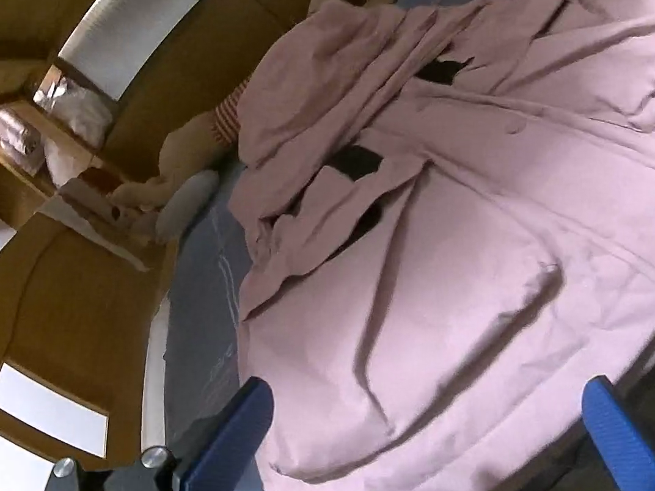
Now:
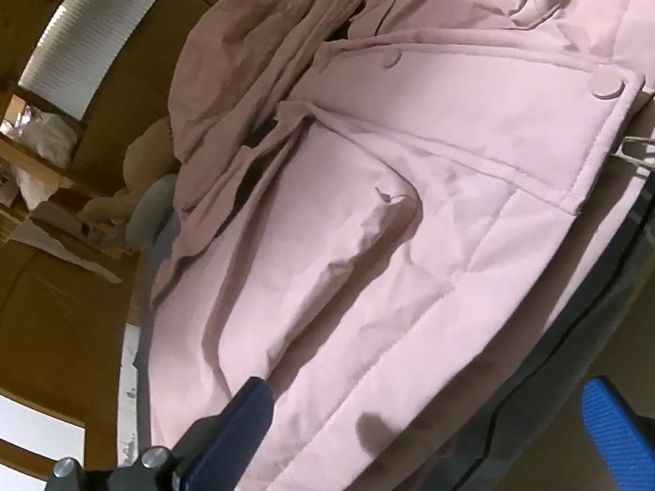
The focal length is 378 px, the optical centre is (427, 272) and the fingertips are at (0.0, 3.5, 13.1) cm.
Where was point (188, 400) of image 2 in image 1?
[332, 419]
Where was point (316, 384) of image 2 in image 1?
[477, 408]
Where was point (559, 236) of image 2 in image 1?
out of view
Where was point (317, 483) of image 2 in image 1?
[460, 489]
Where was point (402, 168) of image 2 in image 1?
[548, 240]
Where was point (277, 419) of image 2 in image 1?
[431, 435]
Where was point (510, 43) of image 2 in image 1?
[628, 143]
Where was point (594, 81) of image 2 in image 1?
out of view
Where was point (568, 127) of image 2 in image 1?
out of view
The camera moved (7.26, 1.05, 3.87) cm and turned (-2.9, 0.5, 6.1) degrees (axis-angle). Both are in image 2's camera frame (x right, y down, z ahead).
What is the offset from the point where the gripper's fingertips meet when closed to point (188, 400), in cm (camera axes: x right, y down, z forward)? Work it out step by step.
Match in image 1: (332, 419)
Lens distortion: too large to triangulate
Depth by eye ≈ 15.2 cm
Right of the camera ≈ -11.9 cm
Down from the camera ≈ 6.4 cm
Offset = (right, down, depth) − fingertips = (-11.9, 6.4, 15.2) − (0.0, 3.5, 13.1) = (-11.9, 2.9, 2.1) cm
Between the fingers? no
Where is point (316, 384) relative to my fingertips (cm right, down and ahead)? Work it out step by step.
Match in image 1: (477, 408)
Lens distortion: small
Without the rotation = (477, 408) rotated by (2.9, -0.5, -6.1) degrees = (486, 381)
Disparity in x = 486 − 316 = 170 px
Pixels from centre = 486 − 427 = 59 px
Depth = (focal length × move right − pixels from centre × move ahead) ÷ disparity = (378 × 7.26 − 59 × 3.87) ÷ 170 = (2744.28 − 228.33) ÷ 170 = 2515.95 ÷ 170 = 14.8 cm
Right of the camera ≈ -4.6 cm
Down from the camera ≈ 4.7 cm
Offset = (right, down, depth) − fingertips = (-4.6, 4.7, 14.8) − (0.0, 3.5, 13.1) = (-4.6, 1.2, 1.7) cm
Between the fingers? maybe
